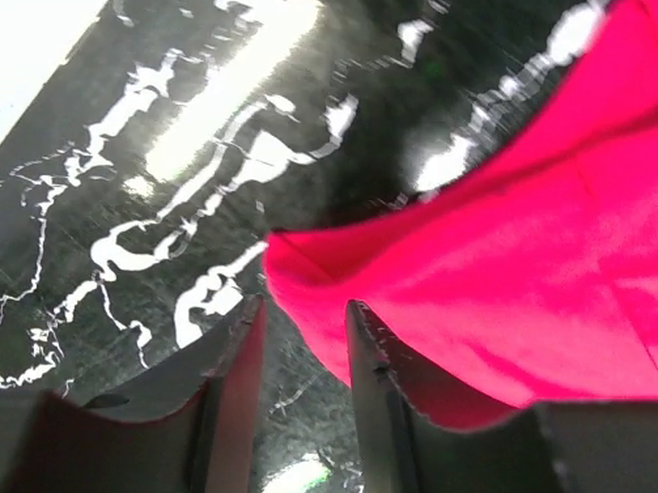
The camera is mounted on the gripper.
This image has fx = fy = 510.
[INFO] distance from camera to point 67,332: 219 millimetres
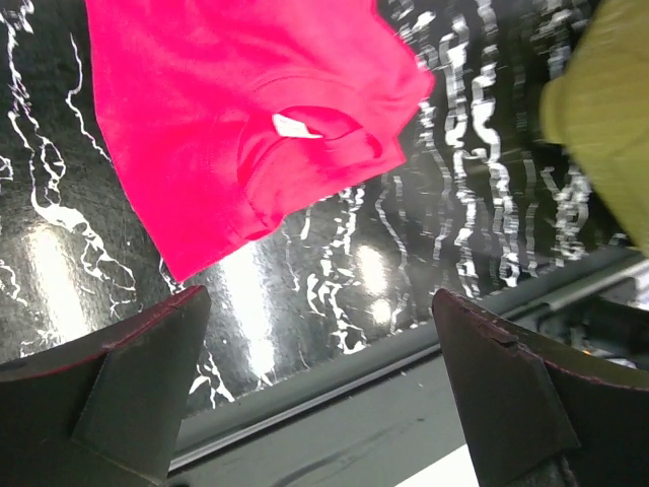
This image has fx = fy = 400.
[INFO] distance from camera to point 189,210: 285 millimetres
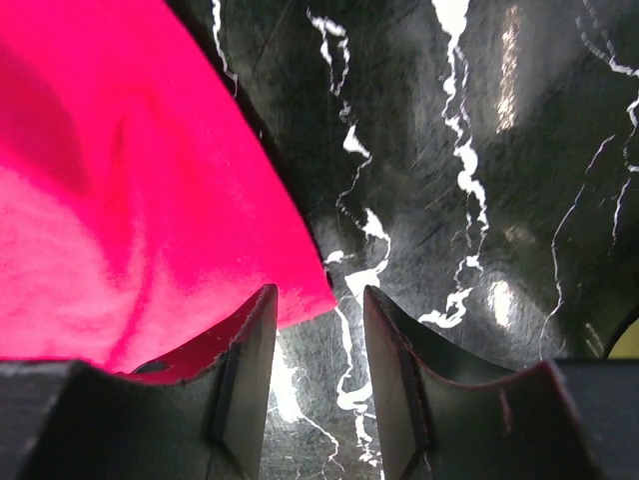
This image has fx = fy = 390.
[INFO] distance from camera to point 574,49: 118 millimetres
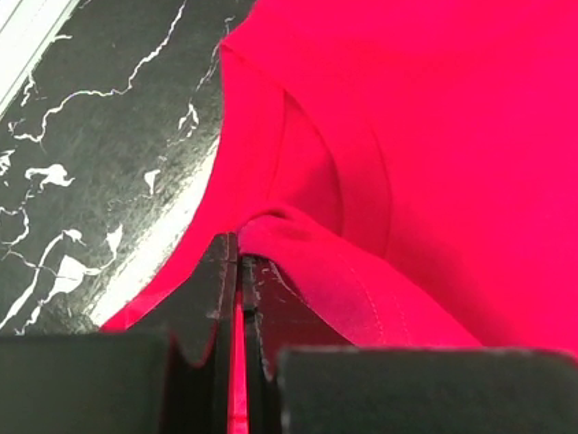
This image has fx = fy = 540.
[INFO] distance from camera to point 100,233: 246 millimetres
